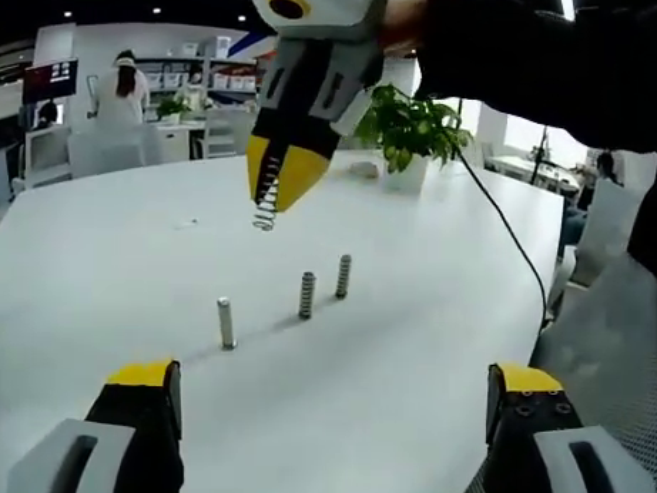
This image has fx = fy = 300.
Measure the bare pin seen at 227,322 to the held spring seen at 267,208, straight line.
About 0.125m.
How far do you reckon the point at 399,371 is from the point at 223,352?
About 0.178m.
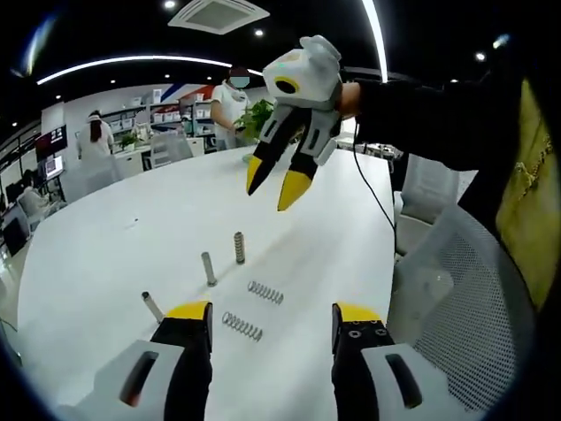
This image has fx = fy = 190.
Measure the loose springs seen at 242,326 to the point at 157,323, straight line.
About 0.118m.
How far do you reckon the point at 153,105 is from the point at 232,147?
About 4.275m.
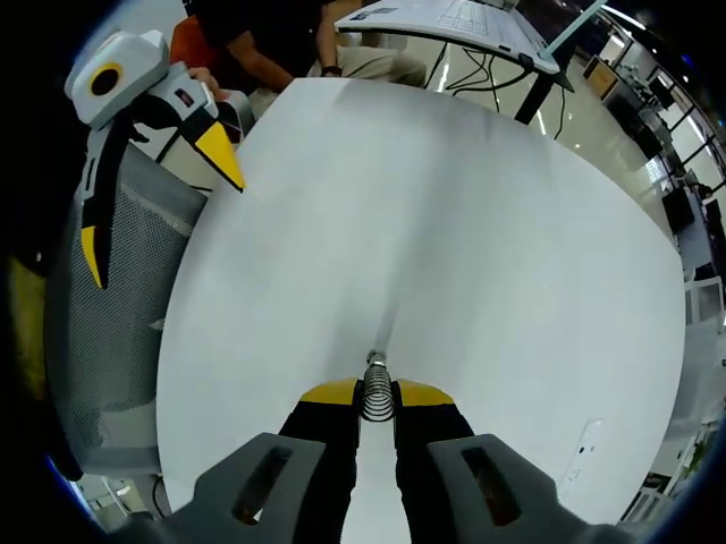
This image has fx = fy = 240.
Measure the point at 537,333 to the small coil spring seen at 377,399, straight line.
About 0.204m.
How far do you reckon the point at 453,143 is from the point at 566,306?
About 0.249m.
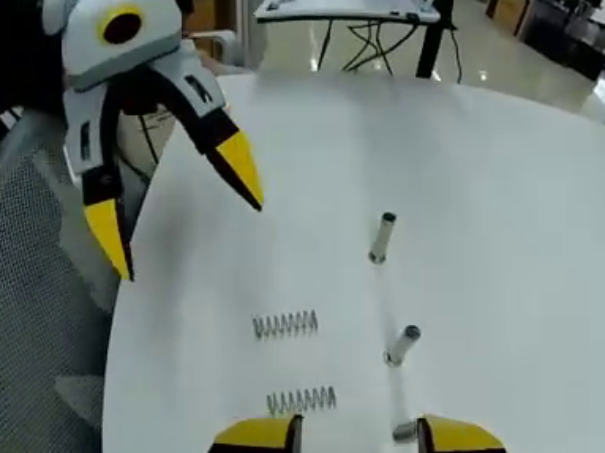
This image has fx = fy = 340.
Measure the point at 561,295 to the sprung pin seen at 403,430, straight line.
About 0.235m.
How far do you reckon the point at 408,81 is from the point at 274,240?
About 0.414m.
